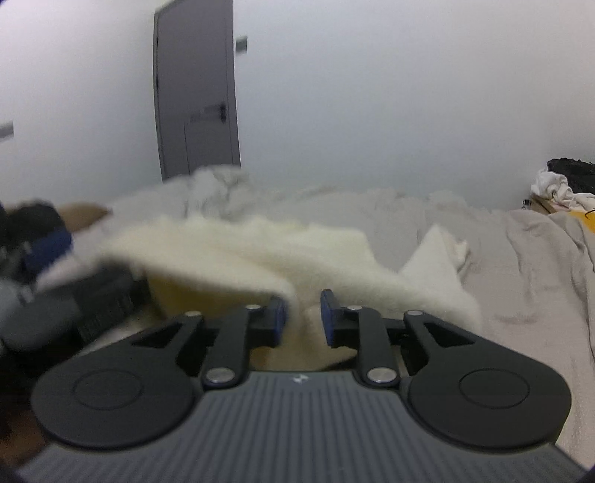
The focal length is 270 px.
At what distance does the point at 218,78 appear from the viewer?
1504 mm

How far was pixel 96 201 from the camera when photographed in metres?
1.583

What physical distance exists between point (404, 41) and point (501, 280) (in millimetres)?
1126

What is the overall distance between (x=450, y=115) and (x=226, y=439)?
4.240 ft

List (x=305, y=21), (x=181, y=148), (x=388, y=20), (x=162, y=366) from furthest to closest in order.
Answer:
1. (x=181, y=148)
2. (x=305, y=21)
3. (x=388, y=20)
4. (x=162, y=366)

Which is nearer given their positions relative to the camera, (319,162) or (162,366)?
(162,366)

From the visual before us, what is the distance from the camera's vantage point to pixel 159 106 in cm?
185.6

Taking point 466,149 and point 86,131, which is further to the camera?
point 86,131

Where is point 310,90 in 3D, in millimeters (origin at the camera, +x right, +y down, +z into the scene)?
(47, -717, 1276)

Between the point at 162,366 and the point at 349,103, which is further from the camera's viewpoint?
the point at 349,103

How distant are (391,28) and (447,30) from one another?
0.265 meters

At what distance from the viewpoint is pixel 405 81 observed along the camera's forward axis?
3.431ft

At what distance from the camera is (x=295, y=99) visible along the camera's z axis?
52.38 inches

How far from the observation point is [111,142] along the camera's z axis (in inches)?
63.78

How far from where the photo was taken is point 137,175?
1.877 meters

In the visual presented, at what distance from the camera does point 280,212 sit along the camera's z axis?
72.9cm

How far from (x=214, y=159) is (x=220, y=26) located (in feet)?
3.031

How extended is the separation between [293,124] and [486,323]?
52.28 inches

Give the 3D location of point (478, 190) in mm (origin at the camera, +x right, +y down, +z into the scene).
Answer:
(794, -186, 1046)

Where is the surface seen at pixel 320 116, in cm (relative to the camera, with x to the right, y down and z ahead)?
(9.5, -57.9, 130.2)

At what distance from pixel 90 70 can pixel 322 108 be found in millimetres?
1732

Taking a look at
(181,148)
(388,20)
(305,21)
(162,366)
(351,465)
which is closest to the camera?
(351,465)

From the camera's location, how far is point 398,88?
42.22 inches
